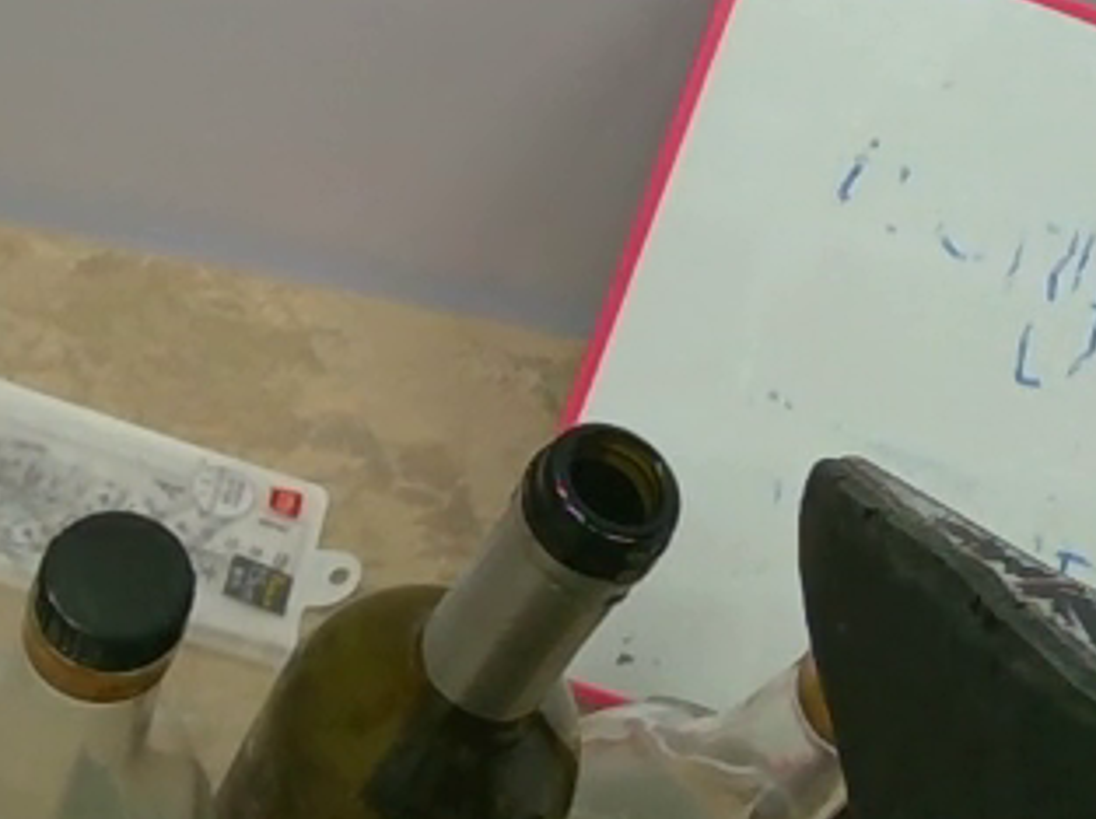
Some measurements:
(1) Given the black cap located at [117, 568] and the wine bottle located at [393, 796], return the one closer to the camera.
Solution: the black cap
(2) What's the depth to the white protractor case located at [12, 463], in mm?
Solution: 566 mm
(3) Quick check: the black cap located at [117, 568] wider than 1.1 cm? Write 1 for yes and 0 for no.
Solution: 1
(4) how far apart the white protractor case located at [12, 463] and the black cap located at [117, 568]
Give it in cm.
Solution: 31.4 cm
